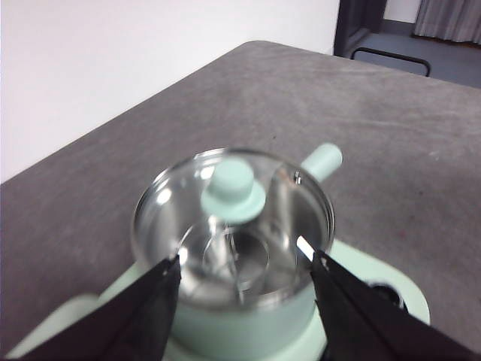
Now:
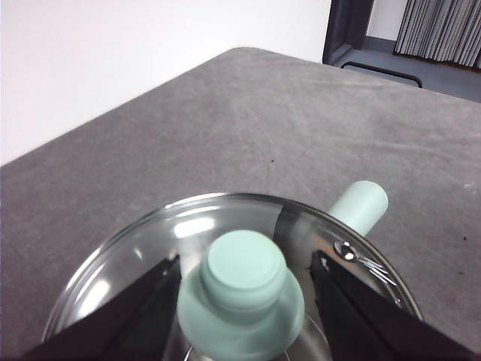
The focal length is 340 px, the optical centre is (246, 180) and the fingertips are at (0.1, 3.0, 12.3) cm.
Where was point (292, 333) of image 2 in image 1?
[256, 209]
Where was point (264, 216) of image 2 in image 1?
[253, 163]
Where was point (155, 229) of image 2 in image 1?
[191, 169]
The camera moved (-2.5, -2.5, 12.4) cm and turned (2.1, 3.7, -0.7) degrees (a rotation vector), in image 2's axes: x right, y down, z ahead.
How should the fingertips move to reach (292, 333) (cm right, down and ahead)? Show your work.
Same point in image 1: (256, 209)
Lens distortion: small
Without the rotation = (256, 209) rotated by (-2.1, -3.7, 0.7) degrees = (234, 222)
Parallax in y = 222 - 333 = -111 px
Pixels from centre = 222 - 180 = 42 px
Depth = (focal length · move down - pixels from centre · move ahead) / parallax = (340 · (-2.5) - 42 · 12.4) / (-111) = (-850 - 520.8) / (-111) = -1370.8 / (-111) = 12.3 cm
Right of the camera = (x - centre x) · depth / focal length = (292 - 246) · 12.3 / 340 = 1.7 cm
Down from the camera = (y - centre y) · depth / focal length = (333 - 180) · 12.3 / 340 = 5.5 cm
From the fingertips = (right, down, depth) - fingertips = (1.7, 5.5, 12.3) - (0.1, 3.0, 12.3) = (1.6, 2.5, 0.0) cm
Is that point where the fingertips would close? no
